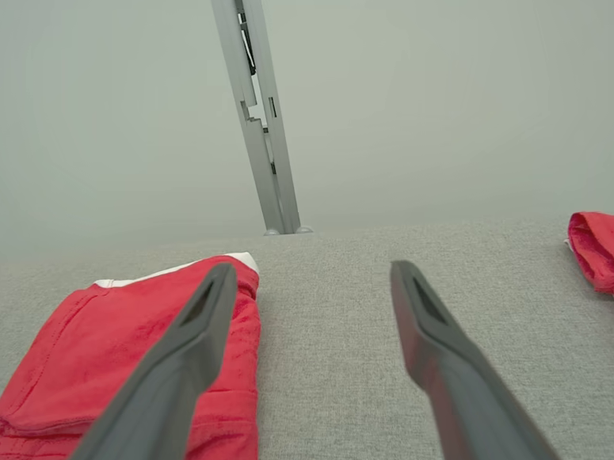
### So which is further, pixel [605, 231] or pixel [552, 178]?
Measured from the camera, the farther of pixel [605, 231] and pixel [552, 178] is pixel [552, 178].

### So which is further, pixel [223, 20] or pixel [528, 340]?
Measured from the camera, the farther of pixel [223, 20] and pixel [528, 340] is pixel [223, 20].

### So which is further, pixel [169, 43] or pixel [516, 322]?
Measured from the camera, the farther of pixel [169, 43] and pixel [516, 322] is pixel [169, 43].

### i need the depth for pixel [368, 10]
From the look of it, pixel [368, 10] is 62.6 cm from the camera.

### Quick check: how far is pixel [605, 231] from pixel [368, 10]?
The distance of pixel [605, 231] from pixel [368, 10] is about 48.1 cm.

### From pixel [552, 178], how far is pixel [169, 43]?
Taking depth into account, pixel [552, 178] and pixel [169, 43] are 71.6 cm apart.

### Not the pixel distance, the real one: how far is pixel [528, 340] from pixel [223, 20]?
A string stretched from pixel [528, 340] to pixel [223, 20] would measure 65.2 cm.

